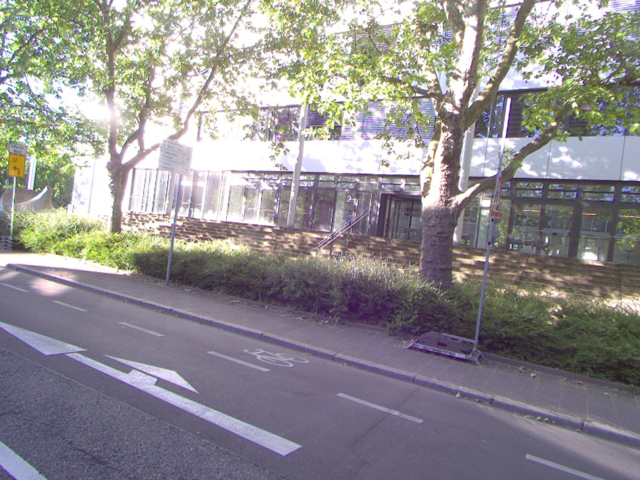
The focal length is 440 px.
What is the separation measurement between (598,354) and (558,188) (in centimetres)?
1856

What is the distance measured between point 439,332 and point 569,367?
207cm

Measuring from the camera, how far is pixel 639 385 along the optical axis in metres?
6.68

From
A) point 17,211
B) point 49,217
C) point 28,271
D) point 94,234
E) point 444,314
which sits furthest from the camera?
point 17,211

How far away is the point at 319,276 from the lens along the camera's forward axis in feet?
31.5

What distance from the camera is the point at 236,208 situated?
92.8 ft

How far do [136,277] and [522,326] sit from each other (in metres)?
9.42

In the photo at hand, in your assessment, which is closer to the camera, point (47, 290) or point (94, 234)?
point (47, 290)

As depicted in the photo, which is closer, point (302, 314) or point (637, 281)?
point (302, 314)

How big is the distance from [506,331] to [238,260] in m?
6.56

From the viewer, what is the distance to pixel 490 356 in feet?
24.6

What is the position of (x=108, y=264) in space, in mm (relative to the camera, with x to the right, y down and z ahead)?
(-6179, 700, 12642)

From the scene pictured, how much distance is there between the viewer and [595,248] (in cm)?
2084

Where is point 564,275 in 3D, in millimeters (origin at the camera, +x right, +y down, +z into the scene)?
(7517, 1065, 13996)

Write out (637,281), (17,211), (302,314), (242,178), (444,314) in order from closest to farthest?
(444,314), (302,314), (637,281), (17,211), (242,178)

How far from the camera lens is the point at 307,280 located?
947cm

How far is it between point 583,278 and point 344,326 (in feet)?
29.5

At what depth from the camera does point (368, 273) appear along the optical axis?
907 cm

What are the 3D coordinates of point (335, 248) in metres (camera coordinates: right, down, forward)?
(0.60, 0.34, 17.49)

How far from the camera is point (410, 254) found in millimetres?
16341

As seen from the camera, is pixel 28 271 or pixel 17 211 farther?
pixel 17 211

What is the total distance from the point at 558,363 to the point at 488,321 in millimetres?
1187

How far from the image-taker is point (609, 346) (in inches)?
281
